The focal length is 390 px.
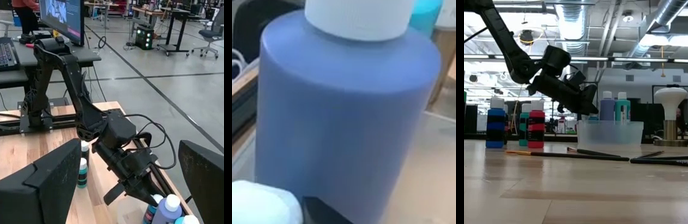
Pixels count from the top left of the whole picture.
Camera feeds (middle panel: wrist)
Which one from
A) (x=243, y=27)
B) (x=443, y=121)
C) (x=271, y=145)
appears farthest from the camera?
(x=243, y=27)

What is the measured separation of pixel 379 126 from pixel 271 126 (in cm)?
3.0

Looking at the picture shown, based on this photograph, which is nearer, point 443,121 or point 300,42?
point 300,42

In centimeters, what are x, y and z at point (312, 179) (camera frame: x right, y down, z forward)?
(-0.9, 1.9, 10.7)

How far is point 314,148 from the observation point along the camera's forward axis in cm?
10.1

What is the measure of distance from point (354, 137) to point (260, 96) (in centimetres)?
3.0

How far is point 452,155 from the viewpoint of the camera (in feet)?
0.98

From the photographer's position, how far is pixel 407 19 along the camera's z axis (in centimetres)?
10.1

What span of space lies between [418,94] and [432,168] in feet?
0.63

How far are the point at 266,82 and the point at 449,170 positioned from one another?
21.0 cm

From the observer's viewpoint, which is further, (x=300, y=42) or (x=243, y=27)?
(x=243, y=27)

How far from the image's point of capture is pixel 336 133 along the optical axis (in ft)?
0.32

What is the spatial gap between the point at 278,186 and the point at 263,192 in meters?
0.01

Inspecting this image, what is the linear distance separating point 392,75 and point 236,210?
0.05m

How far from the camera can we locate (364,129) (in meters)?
0.10

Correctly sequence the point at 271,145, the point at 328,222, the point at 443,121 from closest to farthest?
1. the point at 328,222
2. the point at 271,145
3. the point at 443,121

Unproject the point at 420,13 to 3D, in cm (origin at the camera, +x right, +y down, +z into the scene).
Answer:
(2.4, -3.2, 13.9)

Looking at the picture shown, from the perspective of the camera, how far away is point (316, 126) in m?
0.10

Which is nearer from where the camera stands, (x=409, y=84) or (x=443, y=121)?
(x=409, y=84)

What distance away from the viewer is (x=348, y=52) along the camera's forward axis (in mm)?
96

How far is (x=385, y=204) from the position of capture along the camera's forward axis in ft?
0.42

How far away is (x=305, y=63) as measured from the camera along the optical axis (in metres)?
0.10

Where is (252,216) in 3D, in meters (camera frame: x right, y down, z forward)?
(-0.022, 0.026, 0.091)
